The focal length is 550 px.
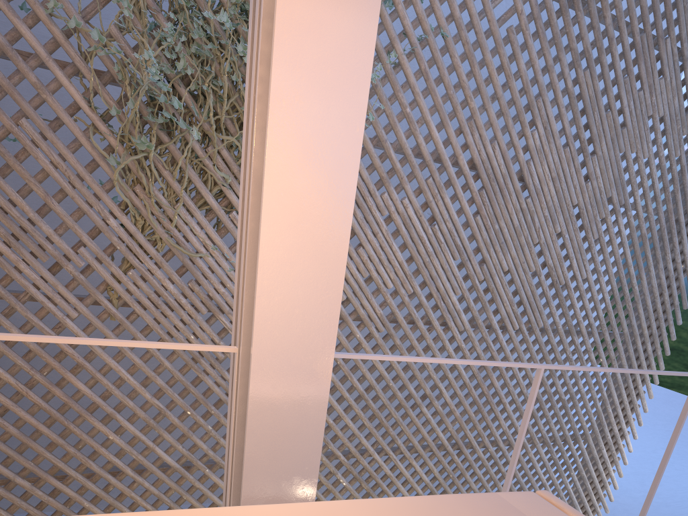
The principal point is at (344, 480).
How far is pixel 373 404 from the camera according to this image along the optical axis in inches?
119

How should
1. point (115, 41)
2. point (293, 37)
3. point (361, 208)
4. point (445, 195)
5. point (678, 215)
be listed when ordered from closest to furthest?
point (293, 37)
point (115, 41)
point (361, 208)
point (445, 195)
point (678, 215)

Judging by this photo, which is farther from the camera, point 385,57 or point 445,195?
point 445,195

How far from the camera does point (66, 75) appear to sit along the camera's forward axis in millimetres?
1896

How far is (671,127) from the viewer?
320 cm

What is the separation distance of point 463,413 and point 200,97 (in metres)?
2.16

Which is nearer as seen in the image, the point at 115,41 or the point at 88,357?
the point at 115,41

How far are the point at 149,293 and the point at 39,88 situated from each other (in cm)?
72

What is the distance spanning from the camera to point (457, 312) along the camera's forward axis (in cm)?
304

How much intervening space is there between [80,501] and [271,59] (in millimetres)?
2114

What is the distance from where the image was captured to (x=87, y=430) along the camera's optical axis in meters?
3.78

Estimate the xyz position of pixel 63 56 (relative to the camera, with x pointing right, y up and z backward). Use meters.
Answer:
(-1.48, 2.23, -2.91)

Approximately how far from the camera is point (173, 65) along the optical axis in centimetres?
204

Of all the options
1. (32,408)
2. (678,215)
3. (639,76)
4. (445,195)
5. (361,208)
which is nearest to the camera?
(32,408)

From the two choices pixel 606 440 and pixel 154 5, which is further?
pixel 606 440

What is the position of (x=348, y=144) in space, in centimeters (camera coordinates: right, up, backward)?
(1, 51, -84)

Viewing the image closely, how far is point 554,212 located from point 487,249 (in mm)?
470

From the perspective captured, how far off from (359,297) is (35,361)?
7.11 feet

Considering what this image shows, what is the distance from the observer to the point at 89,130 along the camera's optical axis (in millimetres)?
1991

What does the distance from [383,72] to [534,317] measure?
1.84 meters

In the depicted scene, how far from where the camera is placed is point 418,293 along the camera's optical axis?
287 centimetres

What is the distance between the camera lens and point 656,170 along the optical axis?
328 centimetres

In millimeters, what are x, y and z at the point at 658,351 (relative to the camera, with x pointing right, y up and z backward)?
(2304, 941, -4046)
